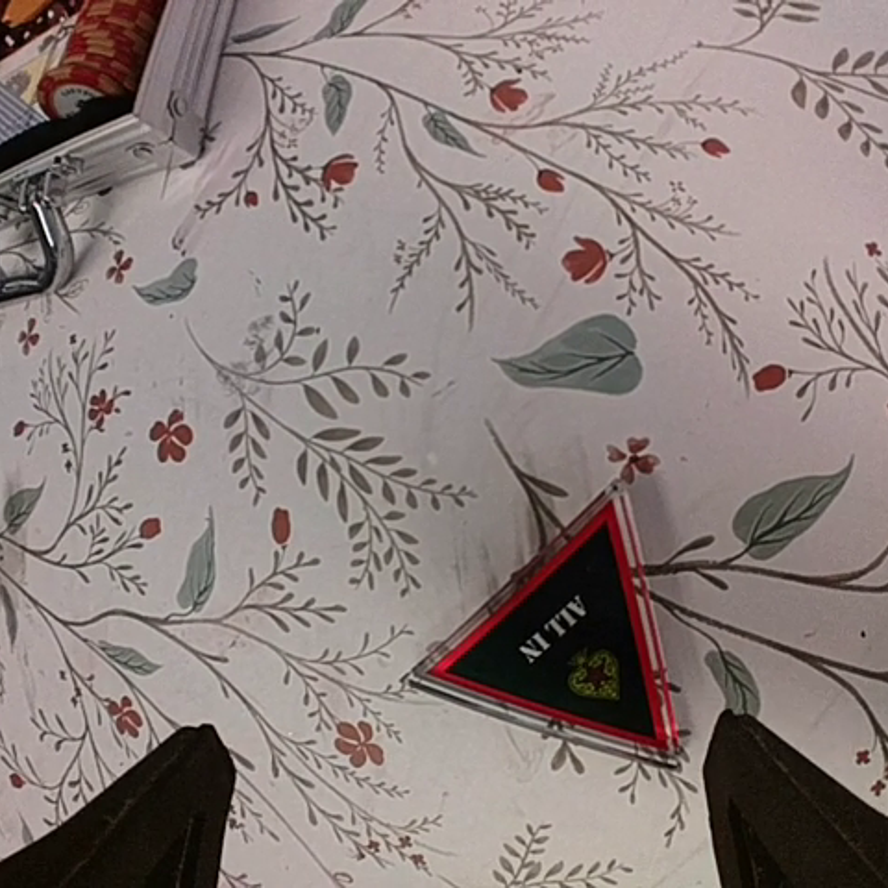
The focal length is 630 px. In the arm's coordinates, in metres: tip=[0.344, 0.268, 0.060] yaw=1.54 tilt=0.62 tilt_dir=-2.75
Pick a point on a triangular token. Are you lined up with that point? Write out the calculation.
Triangular token: pixel (561, 655)
Spot straight below the gripper: (521, 685)
Error right in the image ≈ 0.009 m
Error up in the image ≈ 0.008 m
Image right, in the arm's axes = (cos(yaw), sin(yaw)) = (cos(1.54), sin(1.54)) = (0.031, 1.000)
Image up, in the arm's axes = (-sin(yaw), cos(yaw)) = (-1.000, 0.031)
Move = error right · image right + error up · image up = 0.009 · (0.031, 1.000) + 0.008 · (-1.000, 0.031) = (-0.008, 0.009) m
New position = tip + move = (0.344, 0.268) + (-0.008, 0.009) = (0.336, 0.277) m
Length of the move = √((-0.008)² + 0.009²) = 0.012 m
Lined up (within 0.02 m)? 0.012 < 0.02, so yes
